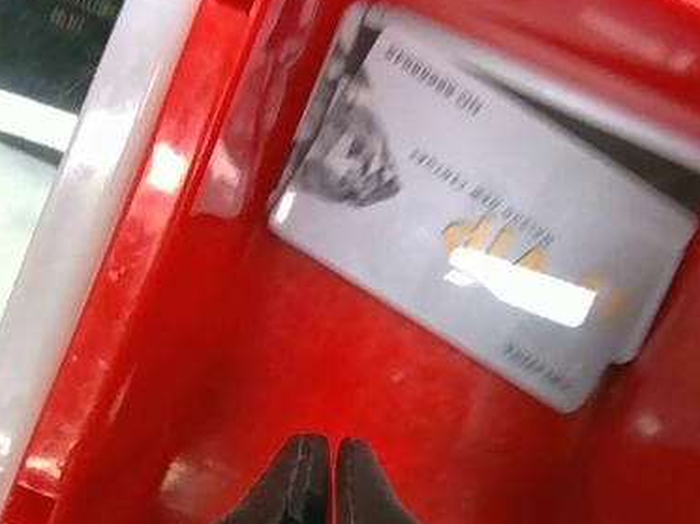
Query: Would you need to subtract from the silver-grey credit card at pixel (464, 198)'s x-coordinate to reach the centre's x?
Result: yes
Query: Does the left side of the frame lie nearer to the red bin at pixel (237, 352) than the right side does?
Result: yes
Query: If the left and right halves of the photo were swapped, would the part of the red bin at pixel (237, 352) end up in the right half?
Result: yes
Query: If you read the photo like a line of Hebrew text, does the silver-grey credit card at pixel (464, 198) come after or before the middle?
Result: before
